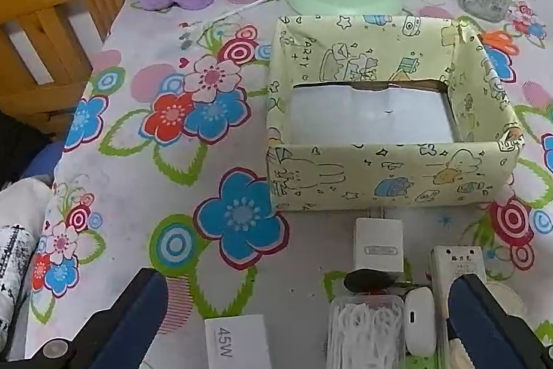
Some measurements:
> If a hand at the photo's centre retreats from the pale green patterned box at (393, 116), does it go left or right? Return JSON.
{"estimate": "left"}
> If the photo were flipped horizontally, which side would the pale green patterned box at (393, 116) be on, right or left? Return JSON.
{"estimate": "left"}
